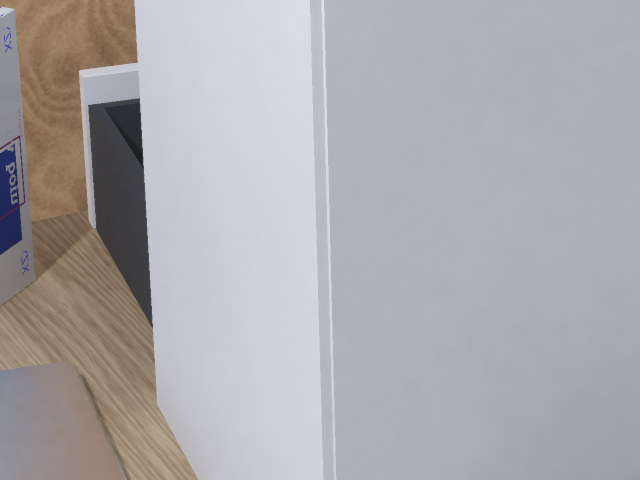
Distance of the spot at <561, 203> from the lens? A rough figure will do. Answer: 109 cm
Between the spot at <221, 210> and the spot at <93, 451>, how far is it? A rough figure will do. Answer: 20 cm
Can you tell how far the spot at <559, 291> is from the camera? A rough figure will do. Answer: 110 cm
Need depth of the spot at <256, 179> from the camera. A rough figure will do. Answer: 115 cm
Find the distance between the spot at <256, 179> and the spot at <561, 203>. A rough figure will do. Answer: 14 cm
